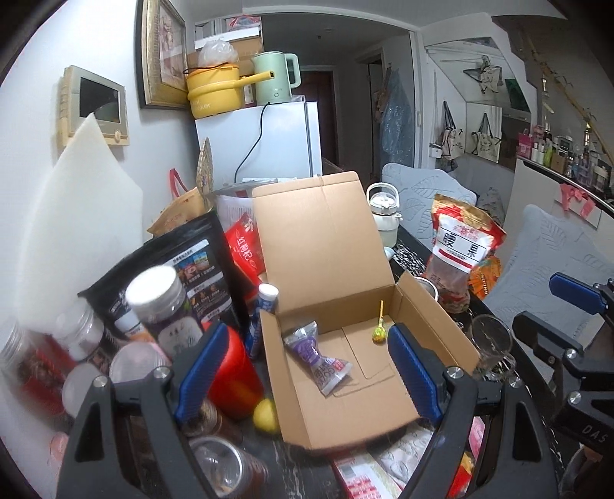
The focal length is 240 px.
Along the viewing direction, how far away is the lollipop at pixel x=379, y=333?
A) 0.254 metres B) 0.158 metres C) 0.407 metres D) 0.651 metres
C
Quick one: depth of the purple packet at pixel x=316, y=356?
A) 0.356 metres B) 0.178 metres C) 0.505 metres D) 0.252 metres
A
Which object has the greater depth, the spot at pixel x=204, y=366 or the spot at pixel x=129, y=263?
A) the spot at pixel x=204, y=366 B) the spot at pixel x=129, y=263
B
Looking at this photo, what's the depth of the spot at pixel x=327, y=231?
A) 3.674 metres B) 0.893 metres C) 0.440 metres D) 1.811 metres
C
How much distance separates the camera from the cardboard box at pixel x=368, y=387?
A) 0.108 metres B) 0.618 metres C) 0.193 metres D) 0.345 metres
D
